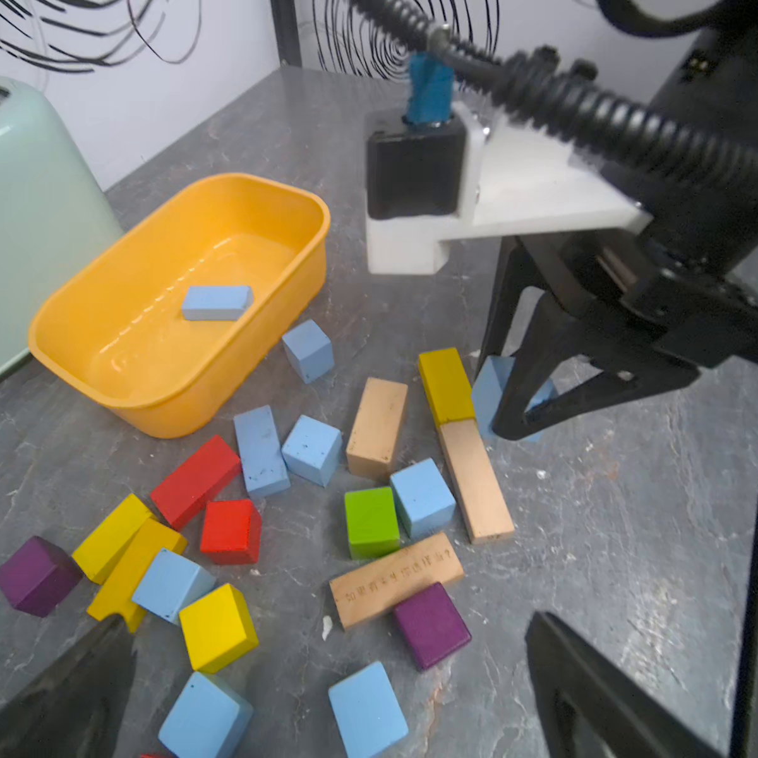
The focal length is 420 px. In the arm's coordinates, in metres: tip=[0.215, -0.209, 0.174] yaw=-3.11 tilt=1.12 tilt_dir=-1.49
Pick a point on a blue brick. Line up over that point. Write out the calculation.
Blue brick: pixel (216, 302)
Where the gripper would land: (355, 676)
Error right in the picture ≈ -0.117 m
Error up in the picture ≈ 0.270 m
Picture right, in the arm's axes = (cos(yaw), sin(yaw)) = (cos(-3.11), sin(-3.11)) = (-1.000, -0.032)
Picture up, in the arm's axes = (-sin(yaw), cos(yaw)) = (0.032, -1.000)
Move = error right · picture right + error up · picture up = -0.117 · (-1.000, -0.032) + 0.270 · (0.032, -1.000) = (0.126, -0.266) m
Target = tip + move = (0.215, -0.209) + (0.126, -0.266) = (0.341, -0.475) m
Distance to move = √(0.126² + (-0.266)²) = 0.294 m
Lined up to begin with (within 0.02 m)? 0.294 ≥ 0.02, so no
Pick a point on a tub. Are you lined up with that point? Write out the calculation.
Tub: pixel (177, 400)
Where the gripper would land: (355, 676)
Error right in the picture ≈ -0.112 m
Error up in the picture ≈ 0.145 m
Picture right, in the arm's axes = (cos(yaw), sin(yaw)) = (cos(-3.11), sin(-3.11)) = (-1.000, -0.032)
Picture up, in the arm's axes = (-sin(yaw), cos(yaw)) = (0.032, -1.000)
Move = error right · picture right + error up · picture up = -0.112 · (-1.000, -0.032) + 0.145 · (0.032, -1.000) = (0.117, -0.141) m
Target = tip + move = (0.215, -0.209) + (0.117, -0.141) = (0.332, -0.350) m
Distance to move = √(0.117² + (-0.141)²) = 0.183 m
Lined up (within 0.02 m)? 0.183 ≥ 0.02, so no
